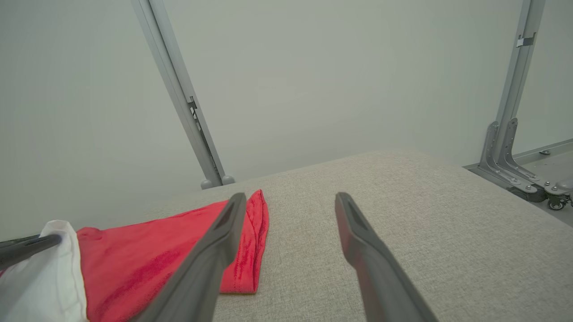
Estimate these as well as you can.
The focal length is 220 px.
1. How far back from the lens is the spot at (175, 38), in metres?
0.542 m.
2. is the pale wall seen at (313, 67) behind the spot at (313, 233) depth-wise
Yep.
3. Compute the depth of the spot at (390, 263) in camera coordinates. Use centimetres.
6.9 cm.
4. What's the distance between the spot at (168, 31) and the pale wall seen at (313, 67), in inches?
15.0 in.
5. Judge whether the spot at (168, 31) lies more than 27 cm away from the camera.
Yep.
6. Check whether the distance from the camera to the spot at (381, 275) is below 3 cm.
Nope.
